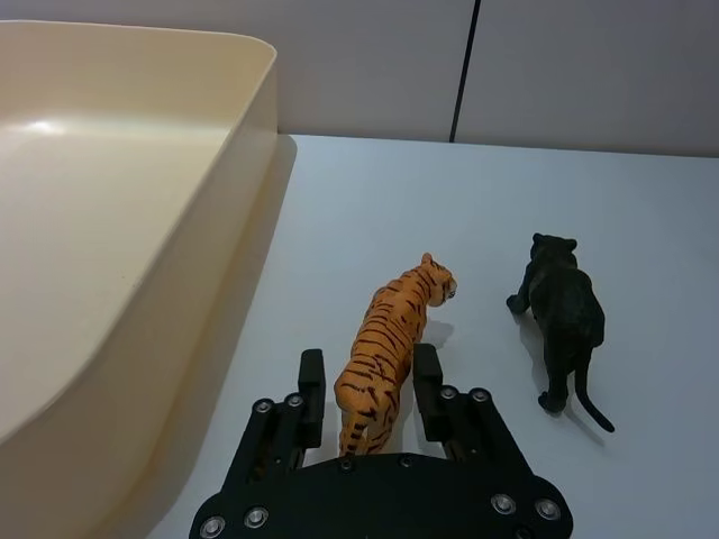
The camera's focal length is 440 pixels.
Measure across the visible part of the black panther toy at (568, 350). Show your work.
Actual size: about 9.3 cm
Opposite edges: (532, 238), (589, 415)
Size in pixels = sqrt((589 - 532)^2 + (415 - 238)^2) = 186 px
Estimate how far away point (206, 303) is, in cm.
22.8
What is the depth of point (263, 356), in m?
0.231
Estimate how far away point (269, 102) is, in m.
0.302
